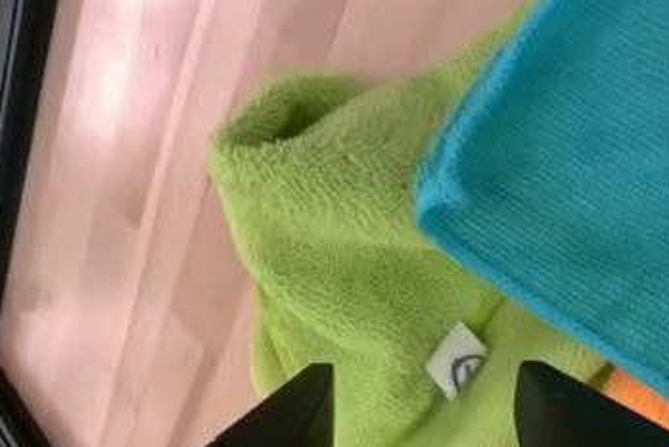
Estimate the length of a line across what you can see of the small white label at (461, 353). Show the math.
Physical size ~ 1.9 cm
Endpoints: (438, 382), (476, 337)
Size in the image = sqrt((476 - 438)**2 + (382 - 337)**2) = 59 px
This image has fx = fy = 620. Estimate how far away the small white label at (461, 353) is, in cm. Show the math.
Depth = focal length * physical size / size in the image = 620 * 1.9 / 59 = 20.0 cm
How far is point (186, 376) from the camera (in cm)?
32.8
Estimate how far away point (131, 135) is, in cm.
35.0
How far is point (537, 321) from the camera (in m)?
0.184
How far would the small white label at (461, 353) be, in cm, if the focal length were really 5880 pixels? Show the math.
Depth = focal length * physical size / size in the image = 5880 * 1.9 / 59 = 189.4 cm
